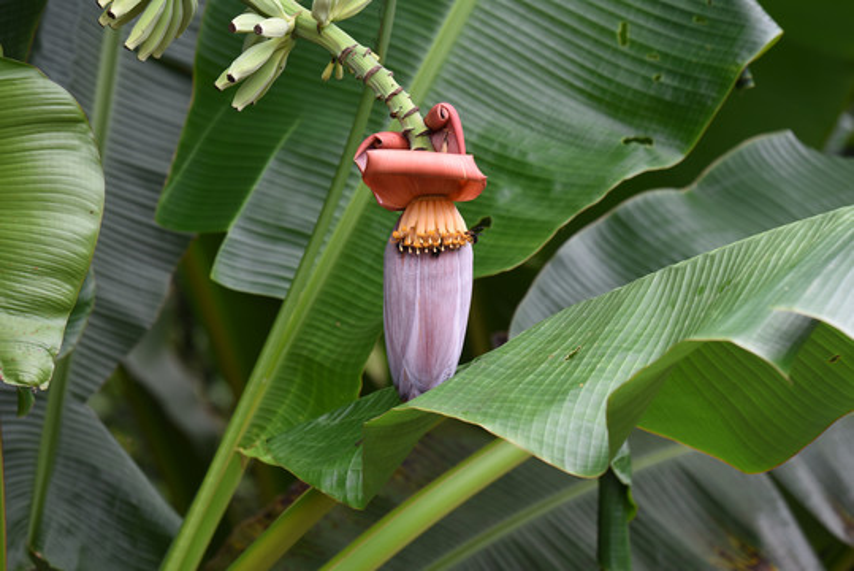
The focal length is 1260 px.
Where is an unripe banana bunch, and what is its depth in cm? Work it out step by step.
Position in the image: (259, 53)
Edge pixels: (238, 110), (276, 2)
Size in the image = √((276 - 238)² + (110 - 2)²) = 114 px
Physical size ≈ 10.6 cm
Depth = focal length · physical size / size in the image = 1260 · 10.6 / 114 = 117.2 cm
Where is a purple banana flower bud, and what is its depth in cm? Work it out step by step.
Position in the image: (425, 246)
Edge pixels: (425, 389), (431, 110)
Size in the image = √((431 - 425)² + (389 - 110)²) = 279 px
Physical size ≈ 26.0 cm
Depth = focal length · physical size / size in the image = 1260 · 26.0 / 279 = 117.4 cm
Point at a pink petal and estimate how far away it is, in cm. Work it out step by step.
Position in the image: (425, 316)
Edge pixels: (414, 397), (433, 254)
Size in the image = √((433 - 414)² + (397 - 254)²) = 144 px
Physical size ≈ 13.6 cm
Depth = focal length · physical size / size in the image = 1260 · 13.6 / 144 = 119.0 cm
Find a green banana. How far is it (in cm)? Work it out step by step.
Position in the image: (262, 78)
Edge pixels: (235, 108), (292, 42)
Size in the image = √((292 - 235)² + (108 - 42)²) = 87 px
Physical size ≈ 8.3 cm
Depth = focal length · physical size / size in the image = 1260 · 8.3 / 87 = 120.2 cm
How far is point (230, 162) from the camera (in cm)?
169.7
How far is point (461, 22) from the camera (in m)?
1.60
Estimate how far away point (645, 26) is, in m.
1.65
